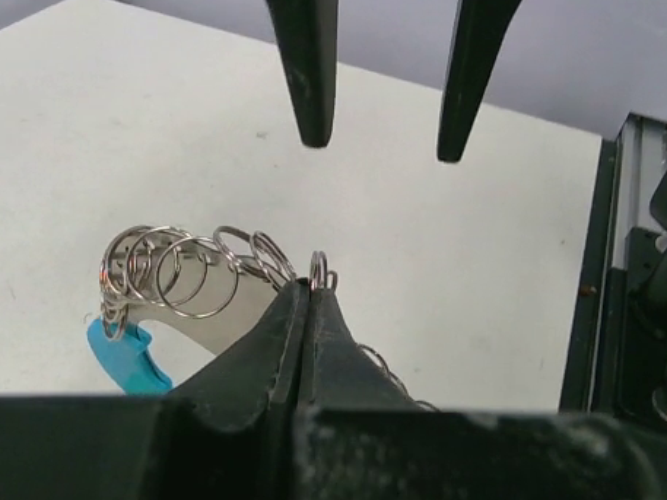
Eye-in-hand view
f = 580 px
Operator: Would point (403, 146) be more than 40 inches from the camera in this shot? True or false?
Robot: False
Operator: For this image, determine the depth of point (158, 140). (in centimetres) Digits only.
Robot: 54.8
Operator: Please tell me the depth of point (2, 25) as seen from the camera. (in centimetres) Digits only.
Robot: 69.5
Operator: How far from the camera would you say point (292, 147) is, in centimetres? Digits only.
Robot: 55.6
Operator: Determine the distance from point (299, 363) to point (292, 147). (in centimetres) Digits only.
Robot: 47.8
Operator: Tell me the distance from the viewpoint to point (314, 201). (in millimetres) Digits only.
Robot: 502
